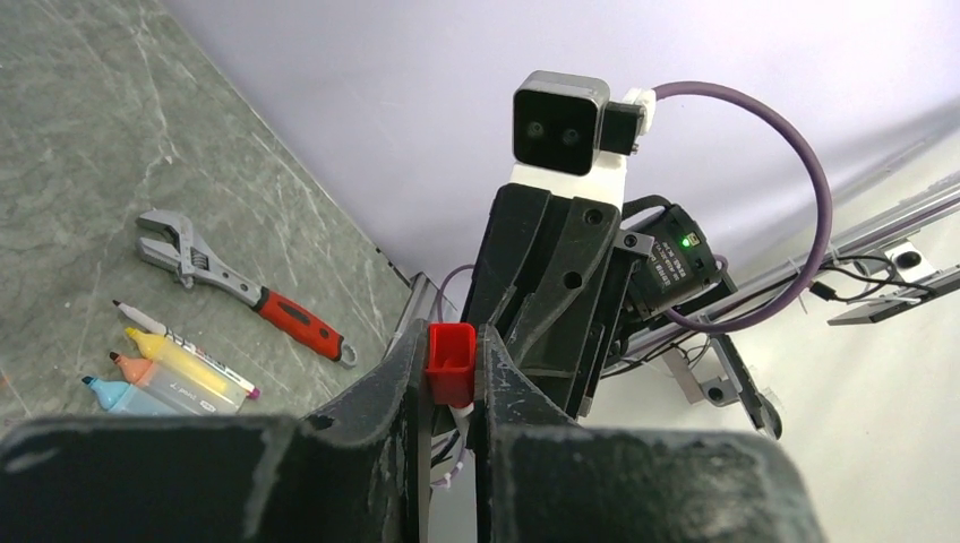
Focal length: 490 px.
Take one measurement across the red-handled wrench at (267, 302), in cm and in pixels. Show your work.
Physical size ≈ 25.0 cm
Opposite edges: (137, 221), (354, 356)
Size in pixels = sqrt((354 - 137)^2 + (356 - 221)^2) = 256 px
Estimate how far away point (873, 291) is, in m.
0.587
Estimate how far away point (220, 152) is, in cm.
56.0
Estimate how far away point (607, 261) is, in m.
0.215
